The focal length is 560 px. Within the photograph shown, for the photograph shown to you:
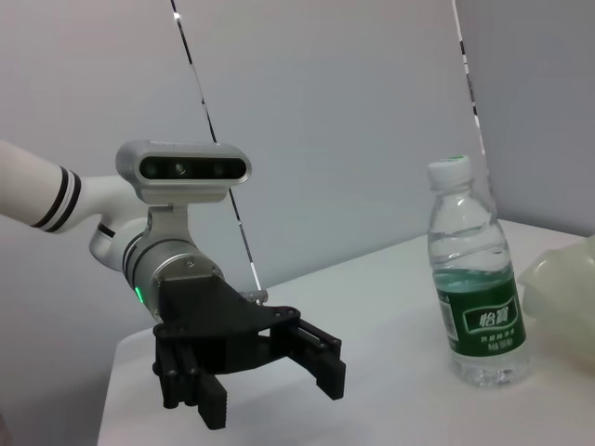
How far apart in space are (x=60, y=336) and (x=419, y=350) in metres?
0.53

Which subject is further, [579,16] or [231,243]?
[231,243]

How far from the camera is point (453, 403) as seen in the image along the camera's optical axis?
43.7cm

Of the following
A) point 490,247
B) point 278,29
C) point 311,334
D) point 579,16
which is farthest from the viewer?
point 278,29

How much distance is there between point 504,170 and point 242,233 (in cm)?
41.0

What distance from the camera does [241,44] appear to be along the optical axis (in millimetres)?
787

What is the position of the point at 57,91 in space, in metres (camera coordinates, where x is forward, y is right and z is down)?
(0.746, -0.324, -0.175)

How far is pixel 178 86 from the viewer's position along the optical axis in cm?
78.0

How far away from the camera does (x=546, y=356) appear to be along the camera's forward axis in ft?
1.53

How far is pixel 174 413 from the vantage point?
54.6cm

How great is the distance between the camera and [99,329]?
2.687 feet

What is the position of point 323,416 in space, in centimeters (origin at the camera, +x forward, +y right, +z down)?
(46.8, 1.6, 16.0)

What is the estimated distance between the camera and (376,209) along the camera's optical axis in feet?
2.89

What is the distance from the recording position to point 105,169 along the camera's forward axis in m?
0.78

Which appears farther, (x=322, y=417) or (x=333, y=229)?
(x=333, y=229)

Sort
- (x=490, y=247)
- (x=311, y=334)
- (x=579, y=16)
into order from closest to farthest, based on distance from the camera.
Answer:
(x=311, y=334)
(x=490, y=247)
(x=579, y=16)

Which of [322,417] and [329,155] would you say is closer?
[322,417]

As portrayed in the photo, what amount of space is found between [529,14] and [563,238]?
0.28m

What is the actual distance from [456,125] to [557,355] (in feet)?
1.62

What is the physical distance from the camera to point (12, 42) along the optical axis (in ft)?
2.37

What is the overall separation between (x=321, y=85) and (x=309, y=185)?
0.486 ft

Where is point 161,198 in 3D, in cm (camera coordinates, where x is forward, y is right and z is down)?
(38.3, -9.7, -1.8)

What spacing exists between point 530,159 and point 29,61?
26.83 inches
